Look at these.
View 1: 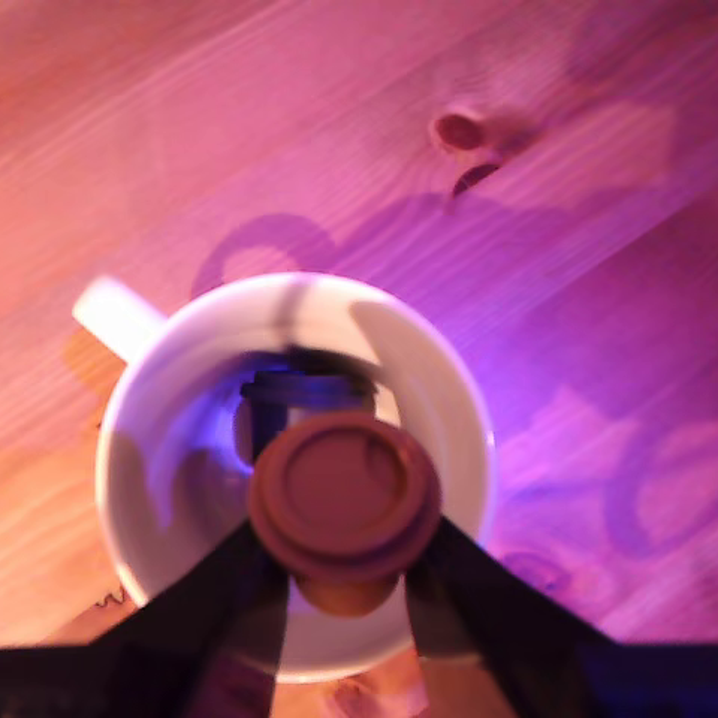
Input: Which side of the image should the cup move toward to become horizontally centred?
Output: right
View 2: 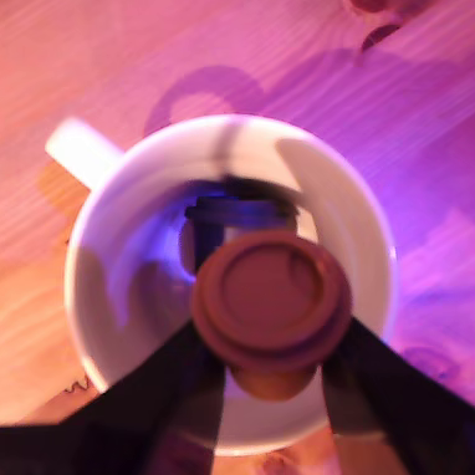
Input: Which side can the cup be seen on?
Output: left
